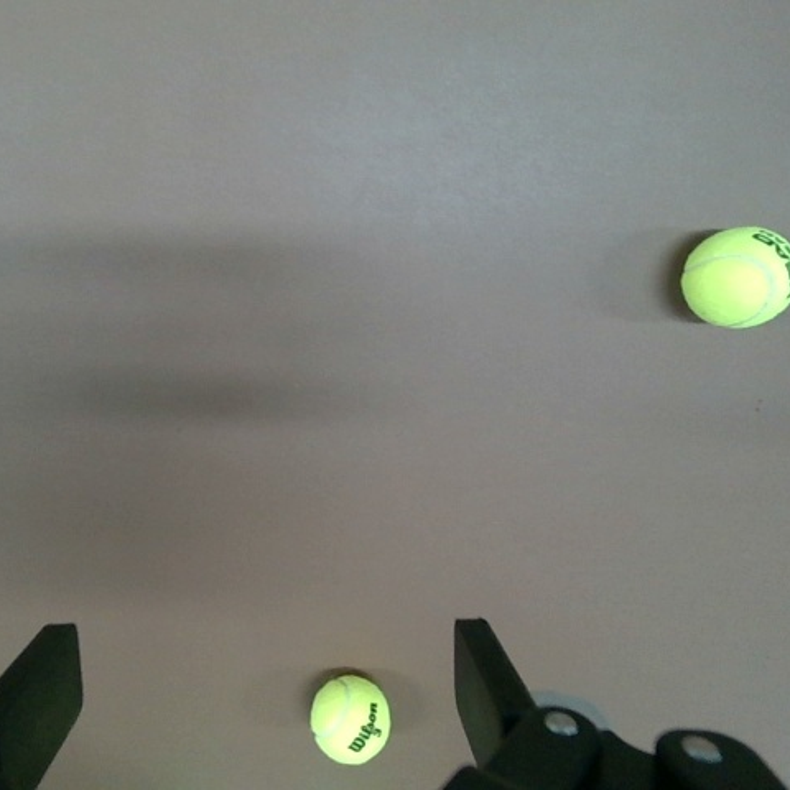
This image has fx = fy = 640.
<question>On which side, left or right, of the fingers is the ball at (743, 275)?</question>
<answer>right</answer>
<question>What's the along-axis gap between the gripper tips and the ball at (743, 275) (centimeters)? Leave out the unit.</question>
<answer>24.3</answer>
